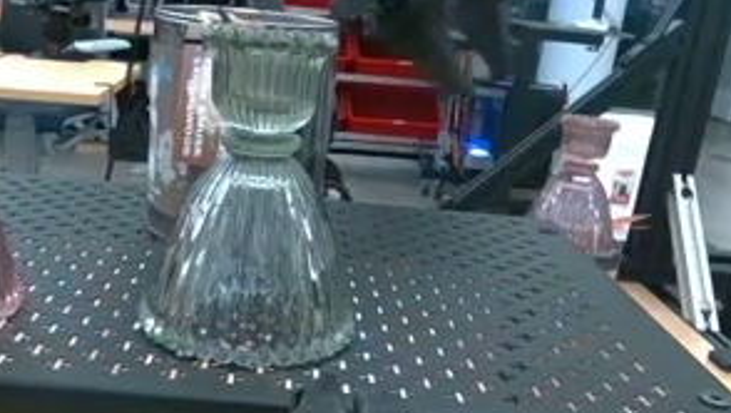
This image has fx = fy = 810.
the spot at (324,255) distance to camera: 24.1 cm
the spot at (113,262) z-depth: 28.9 cm
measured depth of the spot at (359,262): 31.9 cm
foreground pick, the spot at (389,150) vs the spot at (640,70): The spot at (640,70)
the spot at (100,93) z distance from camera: 195.6 cm
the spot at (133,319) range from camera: 24.2 cm
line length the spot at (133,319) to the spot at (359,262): 10.4 cm
